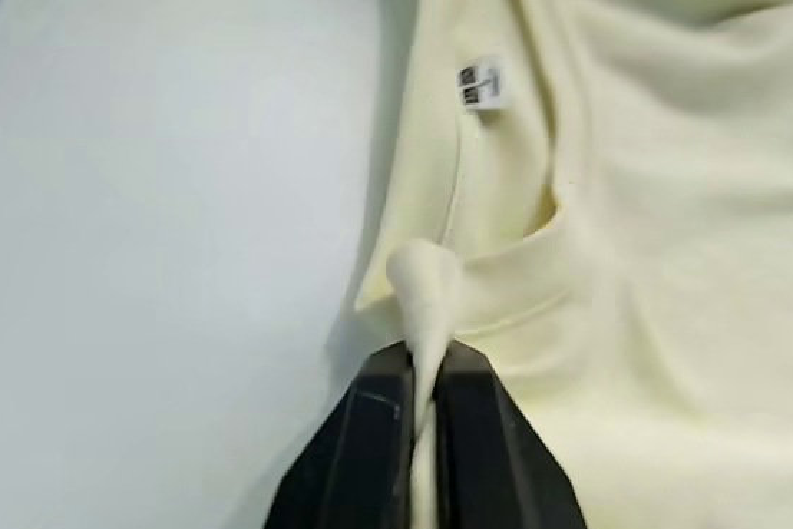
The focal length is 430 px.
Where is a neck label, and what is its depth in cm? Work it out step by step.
Location: (478, 85)
Opposite edges: (458, 87), (502, 83)
Size in pixels = sqrt((502 - 458)**2 + (87 - 83)**2) = 44 px
Physical size ~ 1.2 cm
Depth = focal length * physical size / size in pixels = 430 * 1.2 / 44 = 11.7 cm
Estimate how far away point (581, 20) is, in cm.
14.1
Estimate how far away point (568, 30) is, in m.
0.138
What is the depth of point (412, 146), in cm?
11.2
